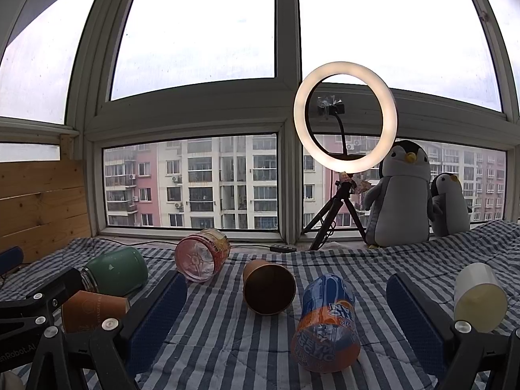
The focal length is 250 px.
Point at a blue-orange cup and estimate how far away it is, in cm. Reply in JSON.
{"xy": [325, 342], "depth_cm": 18.9}
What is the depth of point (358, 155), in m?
0.530
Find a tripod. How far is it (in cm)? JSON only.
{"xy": [332, 207], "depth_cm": 57.4}
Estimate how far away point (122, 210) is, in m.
0.723
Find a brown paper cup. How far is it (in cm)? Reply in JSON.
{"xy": [267, 284], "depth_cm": 33.5}
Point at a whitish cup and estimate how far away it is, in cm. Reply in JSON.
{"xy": [480, 297], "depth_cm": 20.2}
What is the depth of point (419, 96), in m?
0.637
